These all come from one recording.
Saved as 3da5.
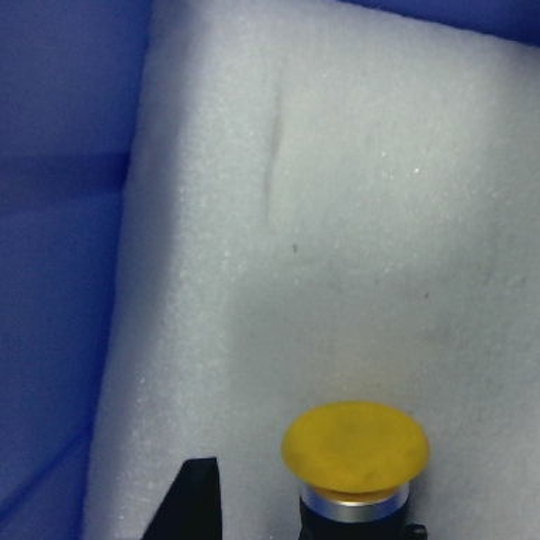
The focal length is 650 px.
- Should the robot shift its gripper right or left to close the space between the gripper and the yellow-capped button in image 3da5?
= left
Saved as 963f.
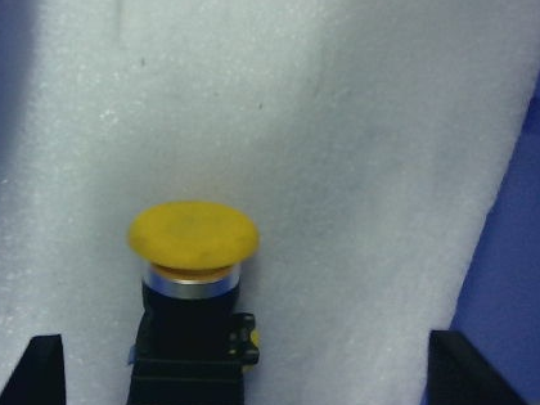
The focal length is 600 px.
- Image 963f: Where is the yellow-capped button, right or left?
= left
